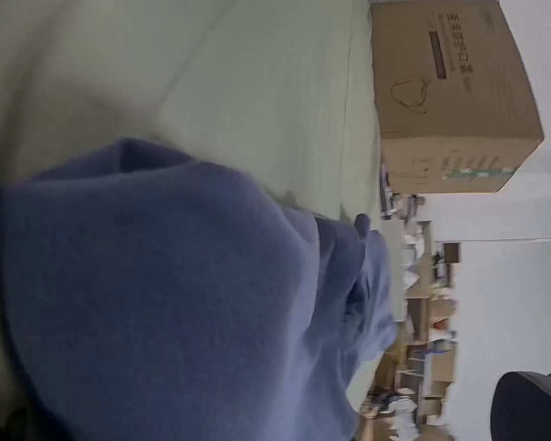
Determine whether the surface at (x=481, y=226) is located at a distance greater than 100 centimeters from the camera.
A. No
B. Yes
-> B.
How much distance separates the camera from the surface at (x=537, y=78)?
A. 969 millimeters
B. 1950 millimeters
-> A.
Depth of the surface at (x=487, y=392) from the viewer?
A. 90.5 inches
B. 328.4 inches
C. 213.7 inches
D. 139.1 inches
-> A.
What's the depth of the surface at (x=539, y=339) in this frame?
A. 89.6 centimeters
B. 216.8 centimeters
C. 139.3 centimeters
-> B.
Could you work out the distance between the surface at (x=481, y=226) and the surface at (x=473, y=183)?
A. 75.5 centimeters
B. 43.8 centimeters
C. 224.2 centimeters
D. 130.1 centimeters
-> C.
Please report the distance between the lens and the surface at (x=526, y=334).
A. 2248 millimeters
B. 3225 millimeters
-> A.
